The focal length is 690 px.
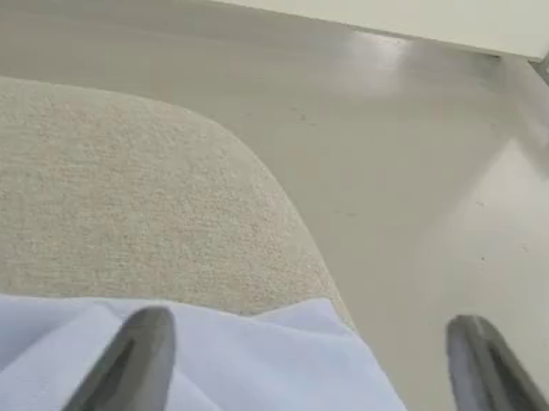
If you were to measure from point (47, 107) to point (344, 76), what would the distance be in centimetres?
94.9

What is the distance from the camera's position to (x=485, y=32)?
1.294 metres

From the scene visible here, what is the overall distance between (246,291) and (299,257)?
0.047 m

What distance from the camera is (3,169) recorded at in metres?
0.334

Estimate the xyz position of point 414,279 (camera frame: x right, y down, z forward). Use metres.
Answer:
(0.195, 0.104, 0.950)

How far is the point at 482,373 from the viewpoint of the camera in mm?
93

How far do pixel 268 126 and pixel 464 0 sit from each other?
0.423m

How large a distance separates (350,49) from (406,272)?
55.9cm

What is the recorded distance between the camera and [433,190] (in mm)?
1129

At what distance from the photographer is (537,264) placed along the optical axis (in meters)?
1.072

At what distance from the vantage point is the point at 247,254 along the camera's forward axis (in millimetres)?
354

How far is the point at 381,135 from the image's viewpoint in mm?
1200

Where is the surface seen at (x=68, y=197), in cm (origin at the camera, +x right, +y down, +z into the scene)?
(-9.8, -0.3, 33.5)

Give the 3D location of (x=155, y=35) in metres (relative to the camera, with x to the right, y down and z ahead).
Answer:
(-0.195, -0.280, 1.187)

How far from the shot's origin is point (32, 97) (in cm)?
39.0

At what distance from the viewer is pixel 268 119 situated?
3.679 feet
